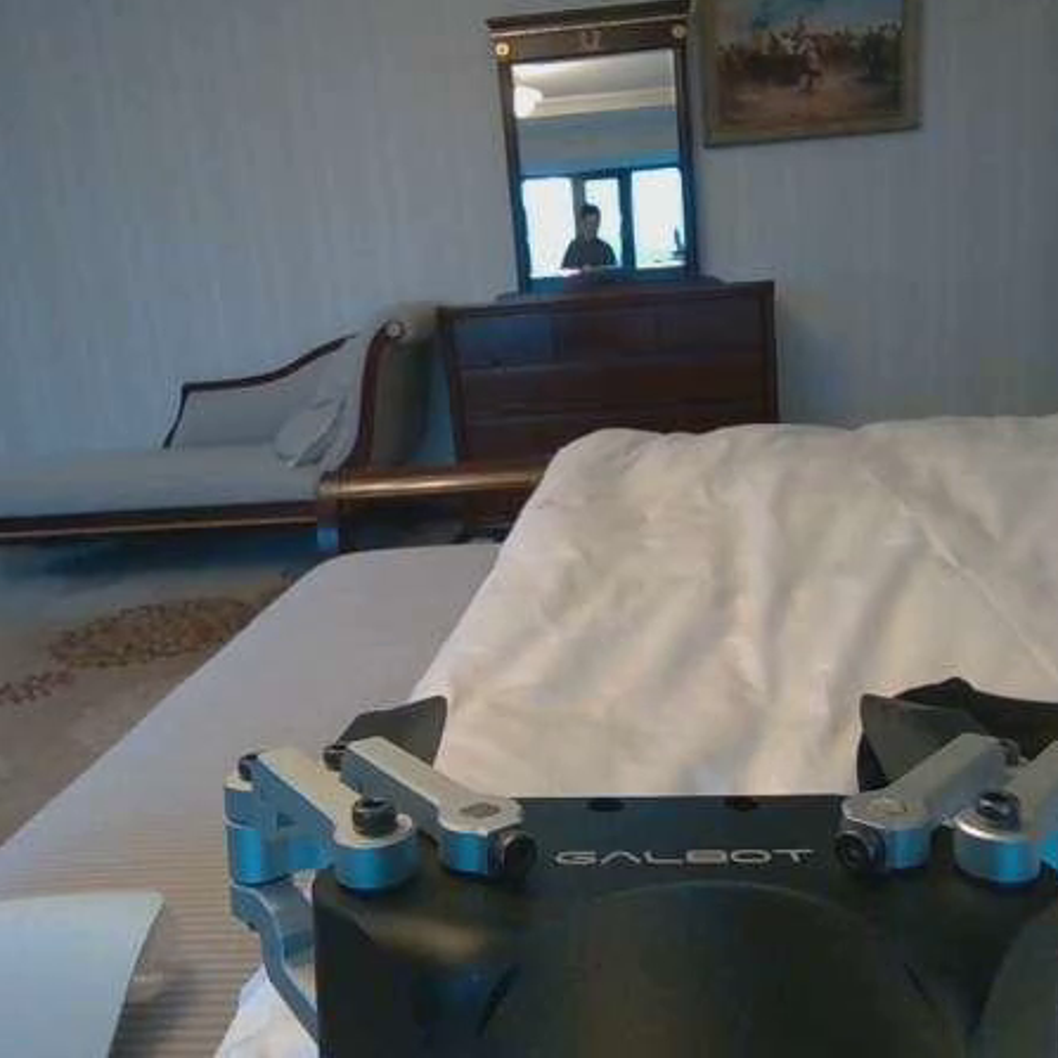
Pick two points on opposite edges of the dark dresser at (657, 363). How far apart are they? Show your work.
True span ≈ 113.3 cm
Edge pixels: (451, 388), (775, 349)
Span in the image = √((775 - 451)² + (388 - 349)²) = 326 px
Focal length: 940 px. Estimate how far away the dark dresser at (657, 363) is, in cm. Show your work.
Depth = focal length × true span / span in the image = 940 × 113.3 / 326 = 326.7 cm
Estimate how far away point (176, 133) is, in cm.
359.4
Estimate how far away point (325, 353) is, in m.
3.681
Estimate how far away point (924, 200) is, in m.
3.516
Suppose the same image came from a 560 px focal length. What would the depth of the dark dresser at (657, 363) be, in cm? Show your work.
Depth = focal length × true span / span in the image = 560 × 113.3 / 326 = 194.6 cm
